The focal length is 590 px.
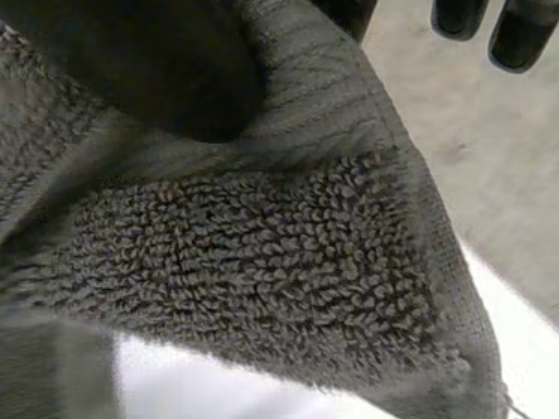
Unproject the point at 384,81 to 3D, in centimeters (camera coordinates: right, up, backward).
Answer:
(12.2, 14.9, -68.2)

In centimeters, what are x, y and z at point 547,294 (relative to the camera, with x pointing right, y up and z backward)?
(28.5, -9.0, -62.6)

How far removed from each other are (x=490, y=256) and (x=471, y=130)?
0.462ft

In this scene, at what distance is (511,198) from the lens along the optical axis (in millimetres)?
628

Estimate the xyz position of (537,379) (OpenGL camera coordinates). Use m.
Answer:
(0.234, -0.154, -0.536)

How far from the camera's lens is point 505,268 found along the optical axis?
2.120 feet

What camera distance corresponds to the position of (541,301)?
63.2 centimetres

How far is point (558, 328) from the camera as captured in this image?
0.624 metres

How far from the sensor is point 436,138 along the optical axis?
661 millimetres

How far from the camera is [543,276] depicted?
62.6 cm

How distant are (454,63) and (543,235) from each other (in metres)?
0.206

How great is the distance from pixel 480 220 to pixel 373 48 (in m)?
0.231

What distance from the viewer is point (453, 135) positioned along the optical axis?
2.133 ft

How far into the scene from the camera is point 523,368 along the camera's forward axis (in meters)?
0.537

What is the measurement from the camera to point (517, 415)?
1.551 ft
